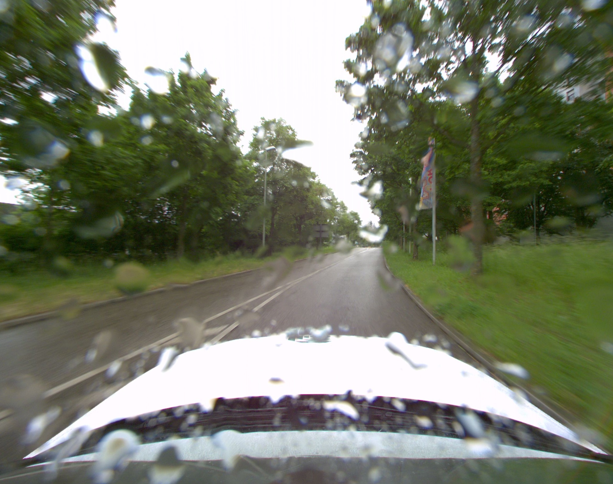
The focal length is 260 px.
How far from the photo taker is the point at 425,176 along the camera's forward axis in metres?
12.1

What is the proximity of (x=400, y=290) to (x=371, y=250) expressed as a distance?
71.8m

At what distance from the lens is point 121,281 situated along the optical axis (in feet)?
27.8

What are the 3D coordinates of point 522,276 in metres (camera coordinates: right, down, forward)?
(5.44, 0.85, 6.55)

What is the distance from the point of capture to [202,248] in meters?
31.6

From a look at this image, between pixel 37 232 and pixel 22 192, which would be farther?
pixel 37 232

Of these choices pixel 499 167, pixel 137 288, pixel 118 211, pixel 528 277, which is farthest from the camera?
pixel 499 167

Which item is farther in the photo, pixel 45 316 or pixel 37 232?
pixel 37 232

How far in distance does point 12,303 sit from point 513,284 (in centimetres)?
1138

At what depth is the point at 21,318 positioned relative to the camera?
16.6 feet

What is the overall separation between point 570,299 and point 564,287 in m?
0.81

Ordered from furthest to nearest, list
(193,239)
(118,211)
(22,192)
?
(193,239) > (118,211) > (22,192)

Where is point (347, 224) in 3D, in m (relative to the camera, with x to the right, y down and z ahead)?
(10.30, -4.31, 65.04)

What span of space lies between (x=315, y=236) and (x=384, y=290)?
32.4m

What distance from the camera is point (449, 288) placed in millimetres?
6576

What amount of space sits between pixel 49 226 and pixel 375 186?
1976 cm

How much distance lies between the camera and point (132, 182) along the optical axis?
11.7m

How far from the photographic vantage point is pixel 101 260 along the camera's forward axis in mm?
16980

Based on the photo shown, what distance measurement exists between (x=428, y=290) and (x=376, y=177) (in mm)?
10801

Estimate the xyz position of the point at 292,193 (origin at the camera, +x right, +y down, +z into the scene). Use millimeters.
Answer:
(-1365, -4757, 25324)

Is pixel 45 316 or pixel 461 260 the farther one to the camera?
pixel 461 260

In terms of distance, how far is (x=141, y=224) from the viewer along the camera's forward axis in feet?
57.8

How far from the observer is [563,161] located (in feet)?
66.5
